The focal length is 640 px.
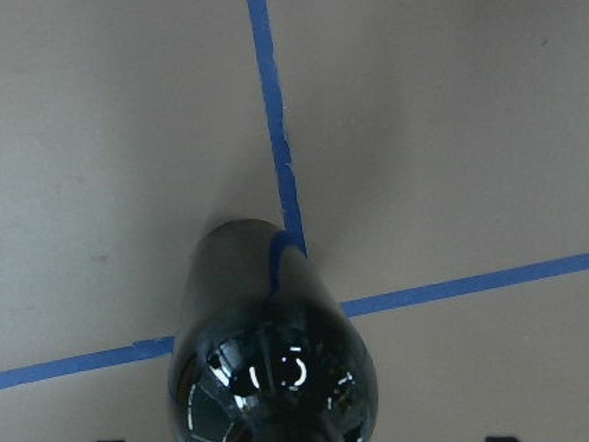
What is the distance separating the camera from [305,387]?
0.647 feet

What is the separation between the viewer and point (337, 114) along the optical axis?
13.85 inches

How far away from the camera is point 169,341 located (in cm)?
36.6

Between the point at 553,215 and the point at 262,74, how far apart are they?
0.613 ft

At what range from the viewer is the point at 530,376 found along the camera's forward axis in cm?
40.1

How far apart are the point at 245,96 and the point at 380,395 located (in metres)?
0.195

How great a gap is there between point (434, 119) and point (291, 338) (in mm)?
194

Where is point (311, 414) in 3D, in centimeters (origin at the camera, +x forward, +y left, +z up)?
(18.8, -0.5, -5.7)

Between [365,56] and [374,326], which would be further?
[374,326]

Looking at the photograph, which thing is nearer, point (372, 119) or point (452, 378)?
point (372, 119)

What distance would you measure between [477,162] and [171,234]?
6.95 inches

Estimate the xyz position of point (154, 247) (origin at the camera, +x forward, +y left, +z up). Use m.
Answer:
(0.353, 0.078, -0.015)

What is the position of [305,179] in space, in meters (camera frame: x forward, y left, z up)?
(0.357, -0.006, 0.023)

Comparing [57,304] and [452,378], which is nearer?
[57,304]

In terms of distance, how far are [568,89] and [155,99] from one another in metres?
0.227

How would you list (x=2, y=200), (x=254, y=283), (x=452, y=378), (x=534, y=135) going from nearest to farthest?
1. (x=254, y=283)
2. (x=2, y=200)
3. (x=534, y=135)
4. (x=452, y=378)

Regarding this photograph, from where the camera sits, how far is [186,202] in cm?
35.0

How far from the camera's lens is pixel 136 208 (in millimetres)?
348

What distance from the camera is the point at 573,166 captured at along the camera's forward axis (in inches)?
14.81

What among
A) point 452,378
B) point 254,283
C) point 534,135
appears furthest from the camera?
point 452,378

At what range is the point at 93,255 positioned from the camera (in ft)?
1.148

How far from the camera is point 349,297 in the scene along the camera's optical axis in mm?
375

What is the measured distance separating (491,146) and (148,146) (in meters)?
0.190
